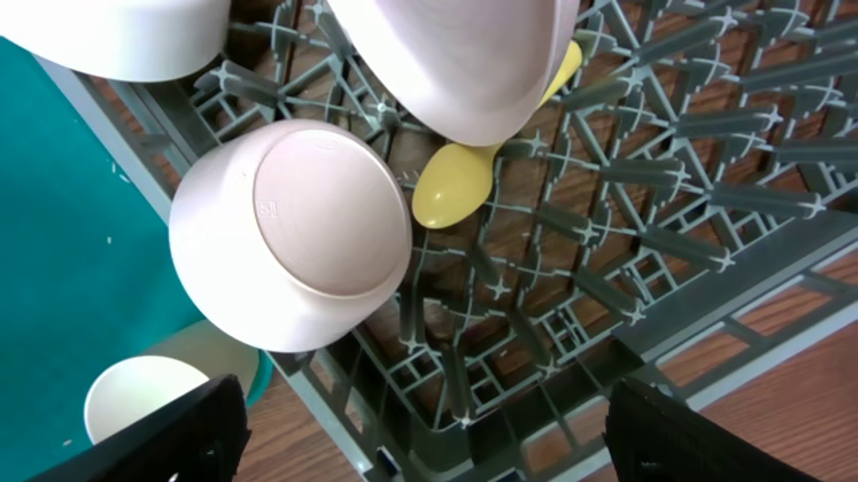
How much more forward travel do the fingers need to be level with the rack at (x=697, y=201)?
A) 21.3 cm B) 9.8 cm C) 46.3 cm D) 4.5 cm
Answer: A) 21.3 cm
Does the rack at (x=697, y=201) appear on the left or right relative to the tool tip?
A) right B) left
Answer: A) right
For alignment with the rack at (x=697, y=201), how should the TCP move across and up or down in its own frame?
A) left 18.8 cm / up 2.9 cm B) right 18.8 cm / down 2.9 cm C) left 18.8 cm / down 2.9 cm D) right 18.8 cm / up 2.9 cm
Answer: B) right 18.8 cm / down 2.9 cm
